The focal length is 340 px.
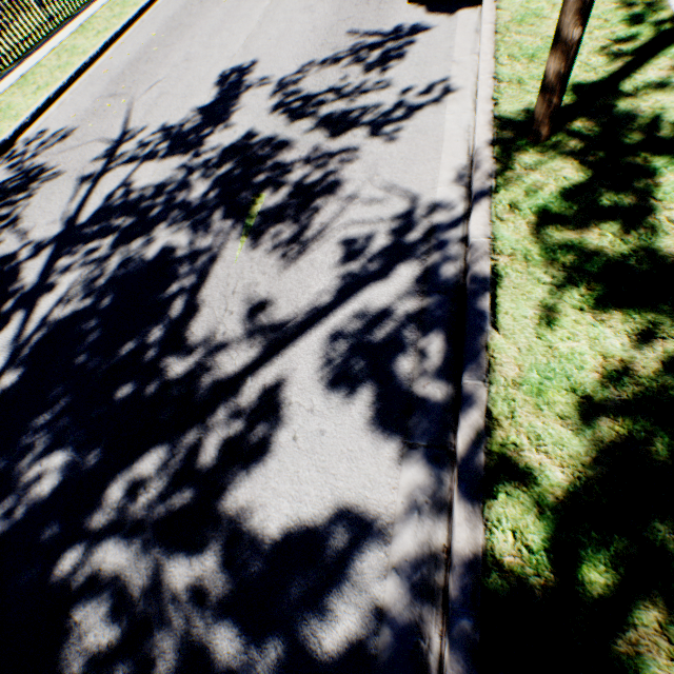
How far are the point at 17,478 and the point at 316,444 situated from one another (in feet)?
8.90

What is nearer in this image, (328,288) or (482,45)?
(328,288)

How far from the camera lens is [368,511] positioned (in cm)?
225

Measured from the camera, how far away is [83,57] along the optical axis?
26.9ft

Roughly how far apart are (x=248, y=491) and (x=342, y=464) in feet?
2.40

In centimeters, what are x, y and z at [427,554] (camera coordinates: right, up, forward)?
(55, -134, 207)

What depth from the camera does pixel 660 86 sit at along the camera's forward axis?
3.40 m

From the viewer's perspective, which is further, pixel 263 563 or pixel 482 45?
pixel 482 45

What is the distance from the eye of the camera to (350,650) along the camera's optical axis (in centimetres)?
193

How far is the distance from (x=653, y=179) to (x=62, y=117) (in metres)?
9.78

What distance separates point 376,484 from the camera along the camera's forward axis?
2320 millimetres

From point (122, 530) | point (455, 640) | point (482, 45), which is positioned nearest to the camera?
point (455, 640)

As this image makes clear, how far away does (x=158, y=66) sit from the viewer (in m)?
7.07

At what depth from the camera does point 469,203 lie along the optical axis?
3.37 m

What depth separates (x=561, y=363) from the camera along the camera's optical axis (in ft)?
7.63

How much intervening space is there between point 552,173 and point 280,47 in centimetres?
568

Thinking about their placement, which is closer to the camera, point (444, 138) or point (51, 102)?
point (444, 138)

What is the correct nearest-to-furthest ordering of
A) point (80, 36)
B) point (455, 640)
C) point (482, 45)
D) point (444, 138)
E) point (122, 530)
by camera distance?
point (455, 640) → point (122, 530) → point (444, 138) → point (482, 45) → point (80, 36)

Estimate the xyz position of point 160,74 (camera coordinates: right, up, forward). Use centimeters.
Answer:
(-358, 533, 684)

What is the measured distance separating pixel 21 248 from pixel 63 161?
7.00ft

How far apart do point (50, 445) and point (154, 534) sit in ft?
4.76

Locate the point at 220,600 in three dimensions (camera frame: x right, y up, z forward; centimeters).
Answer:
(-75, -171, 219)

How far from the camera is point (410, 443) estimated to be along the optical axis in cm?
240
